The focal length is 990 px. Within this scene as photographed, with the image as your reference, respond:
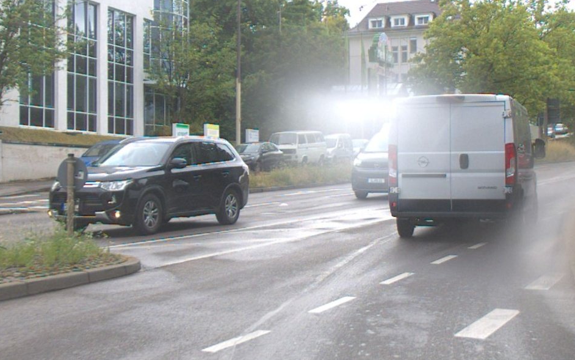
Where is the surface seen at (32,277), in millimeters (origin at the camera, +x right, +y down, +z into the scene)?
(-2644, 963, 10255)

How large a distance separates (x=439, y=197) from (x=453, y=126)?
1033 millimetres

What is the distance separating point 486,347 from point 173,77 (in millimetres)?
45377

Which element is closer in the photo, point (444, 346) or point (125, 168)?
point (444, 346)

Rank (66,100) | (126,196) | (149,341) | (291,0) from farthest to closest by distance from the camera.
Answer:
(291,0)
(66,100)
(126,196)
(149,341)

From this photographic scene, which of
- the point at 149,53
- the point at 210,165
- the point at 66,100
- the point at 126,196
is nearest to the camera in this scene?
the point at 126,196

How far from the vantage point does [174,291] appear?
10422 mm

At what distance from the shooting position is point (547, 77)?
56.1 metres

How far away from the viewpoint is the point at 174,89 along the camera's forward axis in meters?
51.6

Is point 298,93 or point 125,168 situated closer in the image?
point 125,168

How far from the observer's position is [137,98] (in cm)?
5095

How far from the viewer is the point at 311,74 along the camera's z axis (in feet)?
200

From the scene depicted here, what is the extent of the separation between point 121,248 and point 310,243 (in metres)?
2.92

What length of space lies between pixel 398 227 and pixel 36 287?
6.60 m

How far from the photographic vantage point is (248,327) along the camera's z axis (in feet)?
27.8

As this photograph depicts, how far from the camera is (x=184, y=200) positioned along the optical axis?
1790 cm

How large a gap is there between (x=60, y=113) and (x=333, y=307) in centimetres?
3653

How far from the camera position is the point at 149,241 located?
1533 cm

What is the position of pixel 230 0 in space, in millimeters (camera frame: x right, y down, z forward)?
(-3756, -11191, 64047)

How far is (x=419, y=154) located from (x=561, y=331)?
6.90 meters

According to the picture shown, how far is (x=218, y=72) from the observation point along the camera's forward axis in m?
53.4

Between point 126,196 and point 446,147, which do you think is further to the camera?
point 126,196

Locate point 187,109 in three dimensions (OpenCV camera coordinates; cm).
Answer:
(-536, -361, 5256)
